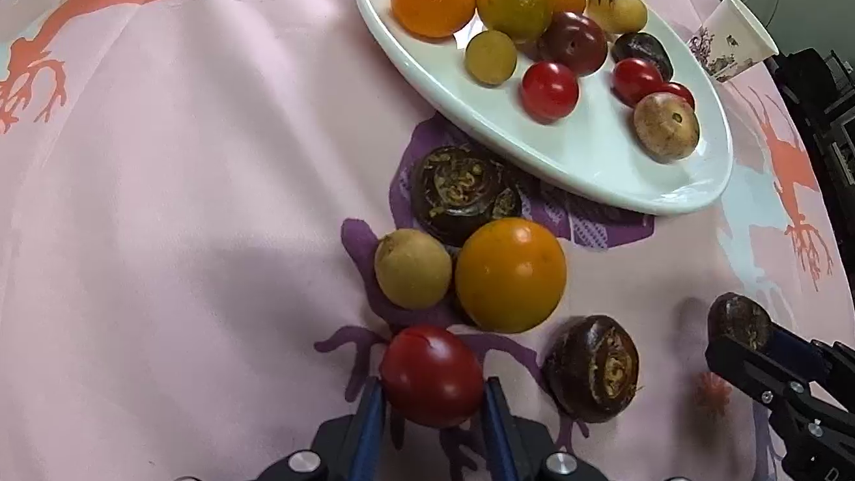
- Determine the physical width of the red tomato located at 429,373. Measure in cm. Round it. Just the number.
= 3
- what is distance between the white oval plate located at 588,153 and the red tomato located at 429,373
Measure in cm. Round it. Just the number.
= 15
